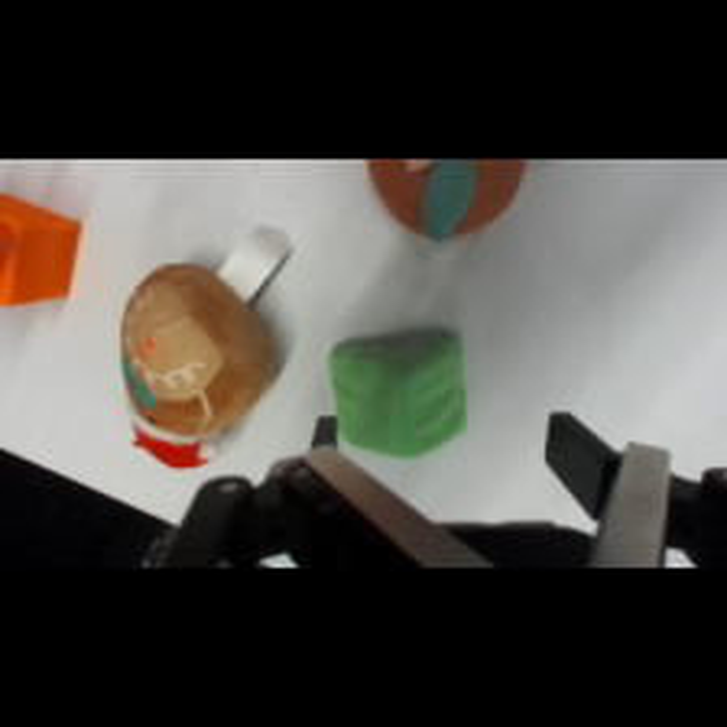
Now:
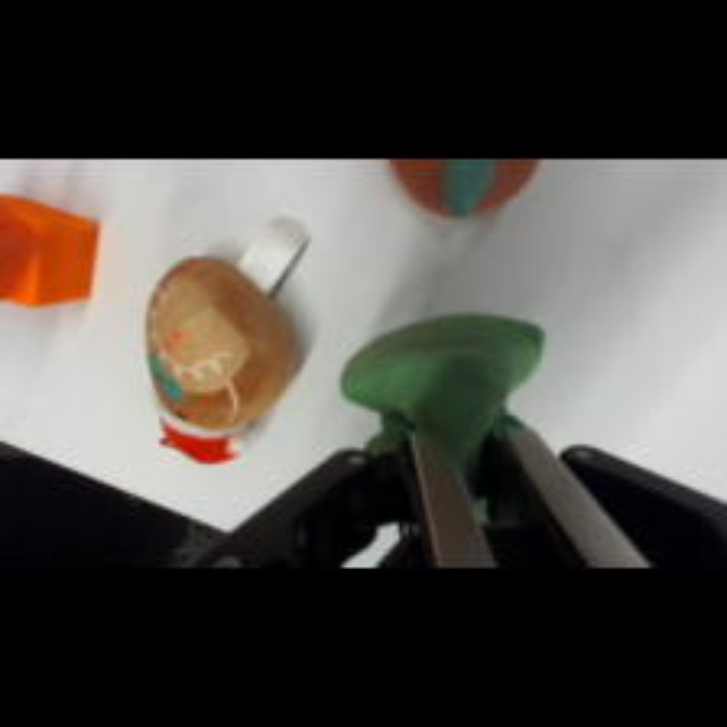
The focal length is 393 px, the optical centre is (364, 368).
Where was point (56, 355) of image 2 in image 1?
[31, 352]
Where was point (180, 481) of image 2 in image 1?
[152, 484]
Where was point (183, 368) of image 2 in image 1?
[155, 375]
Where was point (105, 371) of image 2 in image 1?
[80, 370]
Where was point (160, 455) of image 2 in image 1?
[132, 457]
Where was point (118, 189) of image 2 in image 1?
[101, 191]
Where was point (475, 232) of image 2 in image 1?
[454, 252]
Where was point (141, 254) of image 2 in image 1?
[122, 256]
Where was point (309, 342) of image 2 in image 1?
[287, 351]
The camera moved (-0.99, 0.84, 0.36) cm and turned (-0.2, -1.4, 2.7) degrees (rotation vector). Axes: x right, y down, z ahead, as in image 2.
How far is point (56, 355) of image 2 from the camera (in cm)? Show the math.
Match in image 1: (31, 352)
Lens distortion: small
Corrected for the turn = (31, 352) rotated by (0.2, 1.4, -2.7) degrees = (47, 366)
Disparity in y = 366 - 355 = 11 px
Pixels from centre = 366 - 368 = -2 px
Depth = (focal length * move down - pixels from centre * move ahead) / disparity = (393 * 0.84 - (-2) * 0.36) / 11 = (330.12 - (-0.72)) / 11 = 330.84 / 11 = 30.1 cm
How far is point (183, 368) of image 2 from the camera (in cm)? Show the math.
Match in image 1: (155, 375)
Lens distortion: small
Corrected for the turn = (155, 375) rotated by (0.2, 1.4, -2.7) degrees = (168, 383)
Disparity in x = 168 - 183 = -15 px
Pixels from centre = 168 - 364 = -196 px
Depth = (focal length * move right - pixels from centre * move ahead) / disparity = (393 * (-0.99) - (-196) * 0.36) / (-15) = (-389.07 - (-70.56)) / (-15) = -318.51 / (-15) = 21.2 cm
